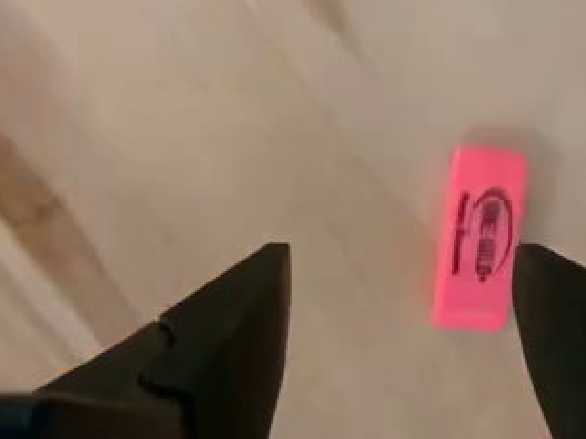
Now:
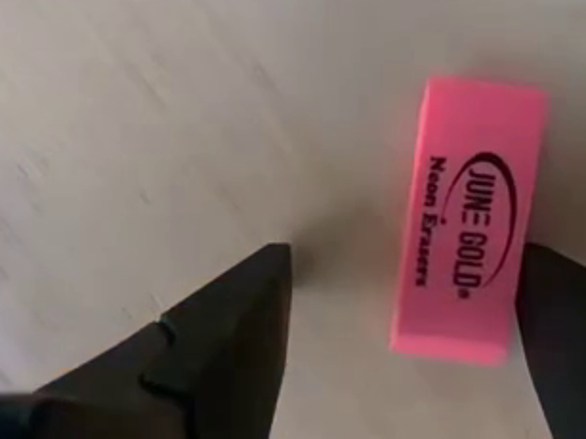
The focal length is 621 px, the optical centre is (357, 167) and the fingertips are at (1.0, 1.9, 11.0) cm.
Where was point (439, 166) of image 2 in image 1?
[466, 198]
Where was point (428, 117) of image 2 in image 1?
[458, 167]
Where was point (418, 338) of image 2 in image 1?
[453, 311]
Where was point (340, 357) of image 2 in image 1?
[399, 327]
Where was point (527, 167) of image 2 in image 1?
[518, 198]
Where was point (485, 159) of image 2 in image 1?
[493, 193]
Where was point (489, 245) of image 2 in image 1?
[496, 246]
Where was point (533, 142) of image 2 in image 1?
[519, 181]
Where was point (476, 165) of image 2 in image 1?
[488, 196]
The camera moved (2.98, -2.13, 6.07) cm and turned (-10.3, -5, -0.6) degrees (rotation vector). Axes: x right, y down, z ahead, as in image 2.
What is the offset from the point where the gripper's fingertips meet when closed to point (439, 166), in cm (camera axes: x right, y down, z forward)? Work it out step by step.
Same point in image 1: (466, 198)
Lens distortion: small
With the camera's turn undone = (466, 198) rotated by (10.3, 5, 0.6) degrees = (524, 87)
Parallax in x = 524 - 439 = 85 px
Pixels from centre = 524 - 357 = 167 px
Depth = (focal length × move right - pixels from centre × move ahead) / parallax = (621 × 2.98 - 167 × 6.07) / 85 = (1850.58 - 1013.69) / 85 = 836.89 / 85 = 9.8 cm
Right of the camera = (x - centre x) × depth / focal length = (439 - 357) × 9.8 / 621 = 1.3 cm
Down from the camera = (y - centre y) × depth / focal length = (166 - 167) × 9.8 / 621 = 0.0 cm
From the fingertips = (right, down, depth) - fingertips = (1.3, 0.0, 9.8) - (1.0, 1.9, 11.0) = (0.3, -1.9, -1.2) cm
Between the fingers? no
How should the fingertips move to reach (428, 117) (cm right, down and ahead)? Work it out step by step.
Same point in image 1: (458, 167)
Lens distortion: small
With the camera's turn undone = (458, 167) rotated by (10.3, 5, 0.6) degrees = (517, 54)
Parallax in x = 517 - 428 = 89 px
Pixels from centre = 517 - 357 = 160 px
Depth = (focal length × move right - pixels from centre × move ahead) / parallax = (621 × 2.98 - 160 × 6.07) / 89 = (1850.58 - 971.2) / 89 = 879.38 / 89 = 9.9 cm
Right of the camera = (x - centre x) × depth / focal length = (428 - 357) × 9.9 / 621 = 1.1 cm
Down from the camera = (y - centre y) × depth / focal length = (117 - 167) × 9.9 / 621 = -0.8 cm
From the fingertips = (right, down, depth) - fingertips = (1.1, -0.8, 9.9) - (1.0, 1.9, 11.0) = (0.1, -2.7, -1.1) cm
Between the fingers? no
